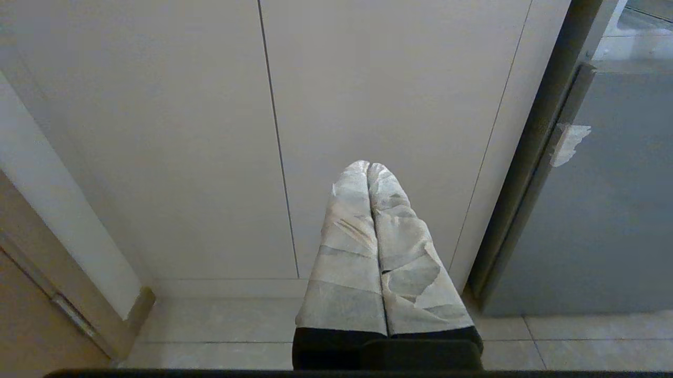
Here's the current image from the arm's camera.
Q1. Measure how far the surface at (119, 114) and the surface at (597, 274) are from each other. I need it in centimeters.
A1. 130.8 centimeters.

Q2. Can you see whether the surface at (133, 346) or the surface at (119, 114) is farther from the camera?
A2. The surface at (133, 346).

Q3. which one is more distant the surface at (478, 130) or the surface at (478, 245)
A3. The surface at (478, 245).

